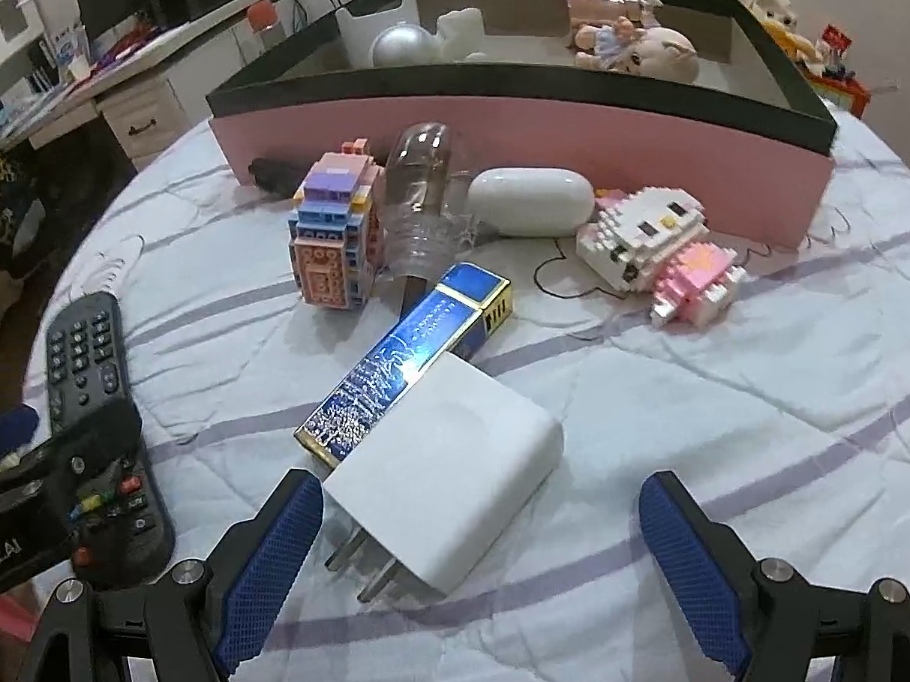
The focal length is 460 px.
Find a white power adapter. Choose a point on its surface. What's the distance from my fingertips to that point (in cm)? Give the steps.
Where the fingertips would meet: at (482, 482), depth ≈ 12.9 cm
White power adapter: at (455, 458), depth ≈ 10.4 cm
Forward = object depth − fingertip depth = 10.4 − 12.9 = -2.5 cm
Right of the fingertips ≈ -0.6 cm
Down from the fingertips ≈ -1.3 cm
Total distance = √(forward² + right² + down²) = √((-2.5)² + (-0.6)² + (-1.3)²) = 2.9 cm
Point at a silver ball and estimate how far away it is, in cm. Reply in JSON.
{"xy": [401, 46], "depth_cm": 21.0}
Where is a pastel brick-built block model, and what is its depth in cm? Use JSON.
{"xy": [334, 218], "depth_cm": 12.9}
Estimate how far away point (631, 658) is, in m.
0.09
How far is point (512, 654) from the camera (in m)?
0.09
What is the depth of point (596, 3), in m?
0.24
